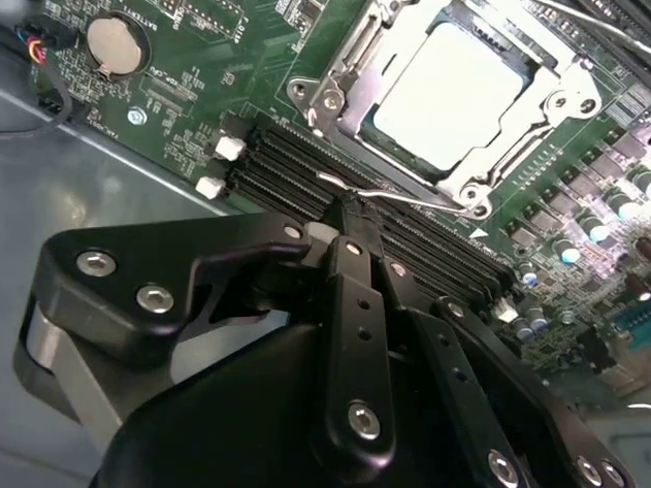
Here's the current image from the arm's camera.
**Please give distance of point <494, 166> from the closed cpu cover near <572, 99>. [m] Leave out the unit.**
0.03

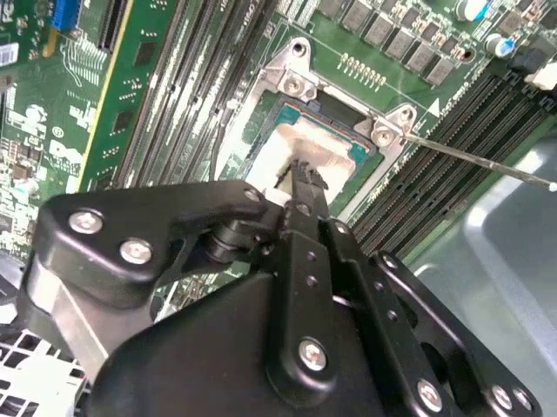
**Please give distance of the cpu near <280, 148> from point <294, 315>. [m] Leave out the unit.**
0.10

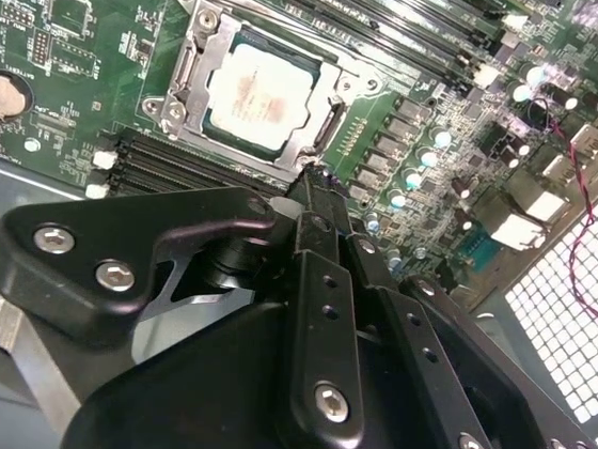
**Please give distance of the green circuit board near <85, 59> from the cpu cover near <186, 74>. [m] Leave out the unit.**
0.05

